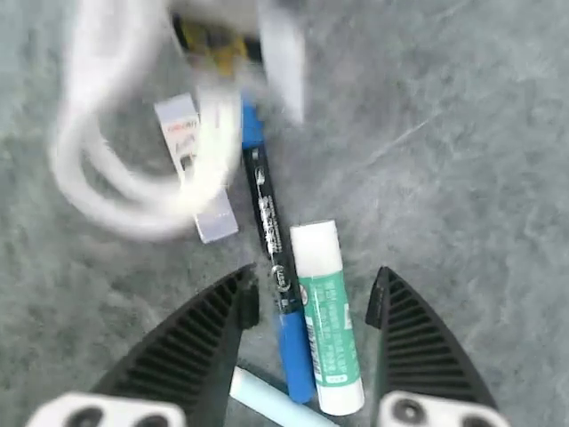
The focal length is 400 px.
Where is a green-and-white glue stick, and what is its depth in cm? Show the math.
Position in the image: (326, 311)
Edges: (306, 323), (349, 315)
Span in the image = √((349 - 306)² + (323 - 315)²) = 44 px
Physical span ≈ 1.9 cm
Depth = focal length × physical span / span in the image = 400 × 1.9 / 44 = 17.3 cm
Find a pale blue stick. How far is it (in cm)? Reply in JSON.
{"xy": [268, 401], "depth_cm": 17.6}
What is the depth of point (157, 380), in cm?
8.5
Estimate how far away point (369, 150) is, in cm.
19.3
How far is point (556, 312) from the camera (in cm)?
19.8
